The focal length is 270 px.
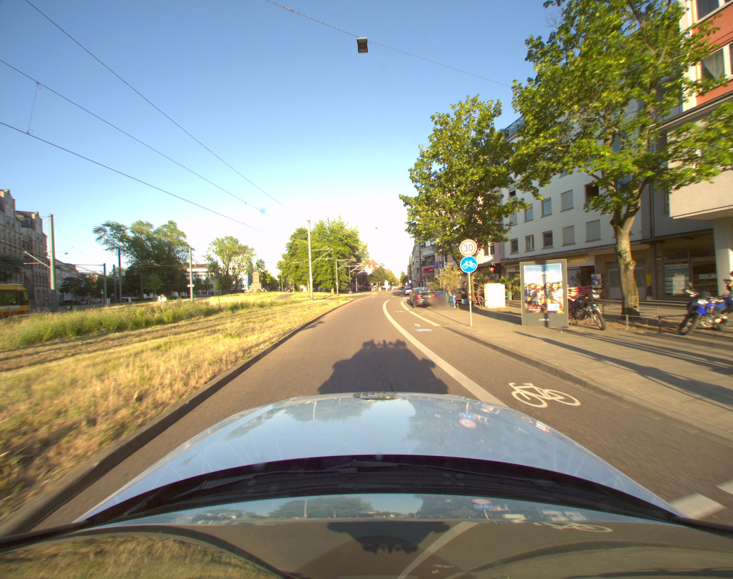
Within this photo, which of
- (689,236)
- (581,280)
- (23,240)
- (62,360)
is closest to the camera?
(62,360)

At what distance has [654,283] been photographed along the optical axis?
17762 mm

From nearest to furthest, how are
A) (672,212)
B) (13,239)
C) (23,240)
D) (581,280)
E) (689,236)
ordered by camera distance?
(672,212) < (689,236) < (581,280) < (13,239) < (23,240)

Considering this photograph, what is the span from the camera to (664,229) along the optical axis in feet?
56.5

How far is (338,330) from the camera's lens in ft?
32.3

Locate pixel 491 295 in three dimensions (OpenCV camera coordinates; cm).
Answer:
(797, 47, 1818)

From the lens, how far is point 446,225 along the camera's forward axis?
18.3 meters

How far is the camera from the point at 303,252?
184 ft

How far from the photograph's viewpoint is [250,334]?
8667 mm

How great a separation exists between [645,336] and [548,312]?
8.49 feet

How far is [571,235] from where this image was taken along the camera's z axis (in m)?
23.1

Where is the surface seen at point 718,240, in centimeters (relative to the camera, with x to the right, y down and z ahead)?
(1526, -205, 1206)

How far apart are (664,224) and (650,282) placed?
3.73 metres

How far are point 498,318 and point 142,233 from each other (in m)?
81.0

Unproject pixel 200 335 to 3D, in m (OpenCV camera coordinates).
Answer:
(-5.53, 1.51, 8.85)

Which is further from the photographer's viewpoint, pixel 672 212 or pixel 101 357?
pixel 672 212

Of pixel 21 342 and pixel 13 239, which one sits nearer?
pixel 21 342

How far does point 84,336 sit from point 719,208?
79.8ft

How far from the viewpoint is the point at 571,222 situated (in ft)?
75.1

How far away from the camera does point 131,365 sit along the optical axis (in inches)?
200

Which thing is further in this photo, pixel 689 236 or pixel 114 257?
pixel 114 257

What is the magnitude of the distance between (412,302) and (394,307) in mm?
3347

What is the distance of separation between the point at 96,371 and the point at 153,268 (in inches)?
3173
